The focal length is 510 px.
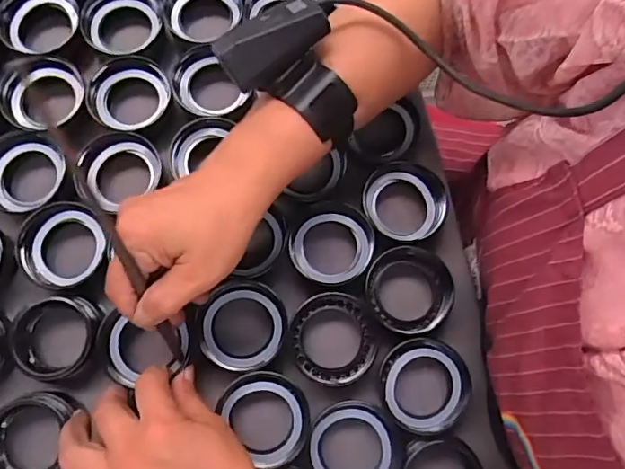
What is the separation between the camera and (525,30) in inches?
11.65

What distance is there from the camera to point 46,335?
410 mm

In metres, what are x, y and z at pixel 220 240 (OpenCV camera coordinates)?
(-0.056, 0.004, 0.316)

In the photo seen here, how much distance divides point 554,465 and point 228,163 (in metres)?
0.263

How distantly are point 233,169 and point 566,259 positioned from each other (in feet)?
0.667

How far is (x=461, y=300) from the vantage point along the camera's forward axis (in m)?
0.427

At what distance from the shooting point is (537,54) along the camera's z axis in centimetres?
30.0

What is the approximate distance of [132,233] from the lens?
303 mm

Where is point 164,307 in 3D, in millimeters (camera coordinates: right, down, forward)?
(-89, 44, 310)

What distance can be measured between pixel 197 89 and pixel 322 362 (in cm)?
26.3

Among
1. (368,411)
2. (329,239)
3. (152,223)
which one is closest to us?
(152,223)

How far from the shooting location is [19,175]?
1.415 feet

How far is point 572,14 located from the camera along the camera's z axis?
27.1 centimetres

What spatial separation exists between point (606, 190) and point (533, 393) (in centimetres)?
12.5

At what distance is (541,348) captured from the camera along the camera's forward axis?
299 mm

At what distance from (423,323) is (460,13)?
0.739 feet

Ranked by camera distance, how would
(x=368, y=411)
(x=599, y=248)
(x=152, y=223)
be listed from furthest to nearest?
(x=368, y=411) > (x=152, y=223) > (x=599, y=248)

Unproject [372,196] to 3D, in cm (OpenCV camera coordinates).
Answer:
(5.0, -3.2, 42.8)

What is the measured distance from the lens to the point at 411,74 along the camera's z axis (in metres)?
0.351

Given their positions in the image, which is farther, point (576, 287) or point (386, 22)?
point (386, 22)

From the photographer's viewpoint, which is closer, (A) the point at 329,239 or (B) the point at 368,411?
(B) the point at 368,411

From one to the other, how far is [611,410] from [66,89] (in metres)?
0.472
